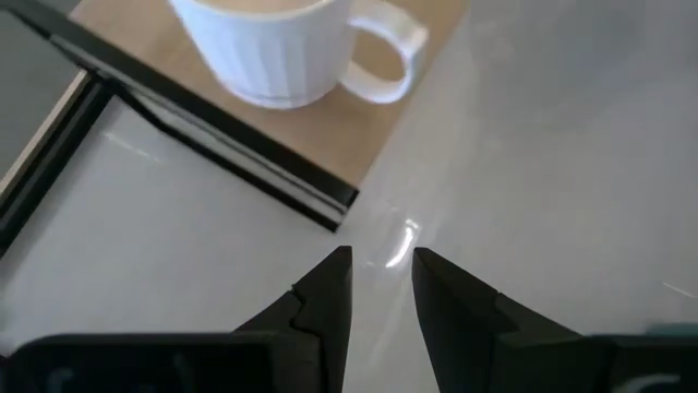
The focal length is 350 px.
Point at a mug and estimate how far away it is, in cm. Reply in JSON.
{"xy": [277, 55], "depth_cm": 14.5}
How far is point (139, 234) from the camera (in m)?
0.338
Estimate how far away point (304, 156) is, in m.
0.203
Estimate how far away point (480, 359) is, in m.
0.063
